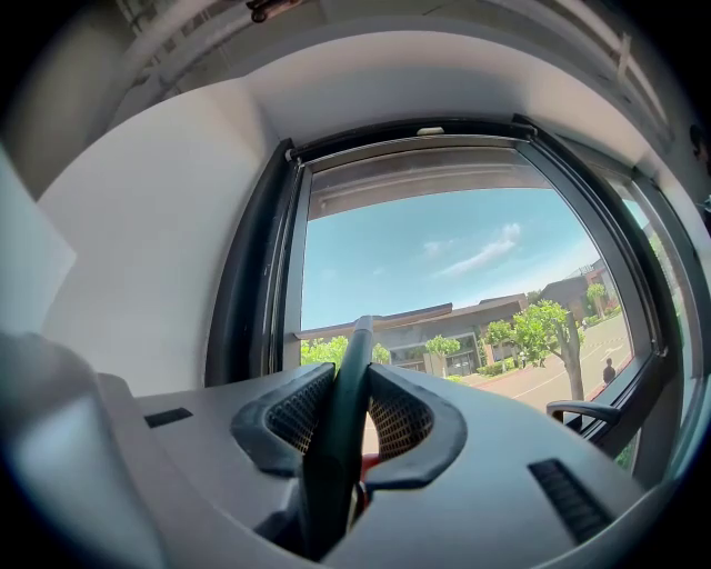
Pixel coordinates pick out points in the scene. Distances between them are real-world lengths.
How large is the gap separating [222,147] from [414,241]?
0.462 meters

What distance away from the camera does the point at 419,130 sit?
0.349m

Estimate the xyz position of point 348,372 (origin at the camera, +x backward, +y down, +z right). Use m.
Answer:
(-0.100, 0.059, -0.003)

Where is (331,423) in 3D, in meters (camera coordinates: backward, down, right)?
(-0.071, 0.074, -0.011)

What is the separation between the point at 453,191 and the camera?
0.396 m

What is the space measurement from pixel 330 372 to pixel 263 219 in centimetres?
31.4

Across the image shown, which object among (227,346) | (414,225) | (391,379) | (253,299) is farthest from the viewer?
(414,225)

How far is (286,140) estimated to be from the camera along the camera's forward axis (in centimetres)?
45.3

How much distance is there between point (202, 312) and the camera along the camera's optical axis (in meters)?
0.187

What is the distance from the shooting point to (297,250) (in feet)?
1.077

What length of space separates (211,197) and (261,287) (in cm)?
18.3

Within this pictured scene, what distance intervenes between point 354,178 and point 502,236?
1.468 feet

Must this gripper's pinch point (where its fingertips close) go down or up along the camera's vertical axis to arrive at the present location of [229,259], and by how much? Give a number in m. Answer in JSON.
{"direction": "up", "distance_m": 0.089}

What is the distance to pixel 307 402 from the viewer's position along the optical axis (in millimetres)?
71

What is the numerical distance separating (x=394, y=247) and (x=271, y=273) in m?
0.269

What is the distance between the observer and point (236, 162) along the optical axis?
0.891 feet

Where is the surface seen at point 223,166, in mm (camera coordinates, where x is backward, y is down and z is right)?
(-238, -223, -248)

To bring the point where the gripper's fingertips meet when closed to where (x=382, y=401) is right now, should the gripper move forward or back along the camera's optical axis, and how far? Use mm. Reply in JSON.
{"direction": "back", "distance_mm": 24}

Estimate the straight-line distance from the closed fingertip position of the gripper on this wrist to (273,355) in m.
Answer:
0.153

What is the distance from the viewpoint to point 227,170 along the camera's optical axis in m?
0.248

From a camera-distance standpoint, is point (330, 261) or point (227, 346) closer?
point (227, 346)

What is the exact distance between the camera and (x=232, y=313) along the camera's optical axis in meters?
0.203

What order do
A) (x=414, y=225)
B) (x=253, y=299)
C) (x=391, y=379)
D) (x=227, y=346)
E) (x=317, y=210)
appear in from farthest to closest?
(x=317, y=210), (x=414, y=225), (x=253, y=299), (x=227, y=346), (x=391, y=379)

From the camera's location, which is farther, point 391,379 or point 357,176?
point 357,176

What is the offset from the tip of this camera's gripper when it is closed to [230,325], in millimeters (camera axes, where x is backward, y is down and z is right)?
(-89, 6, -158)

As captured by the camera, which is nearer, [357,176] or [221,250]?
[221,250]

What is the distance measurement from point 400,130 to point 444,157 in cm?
19.8
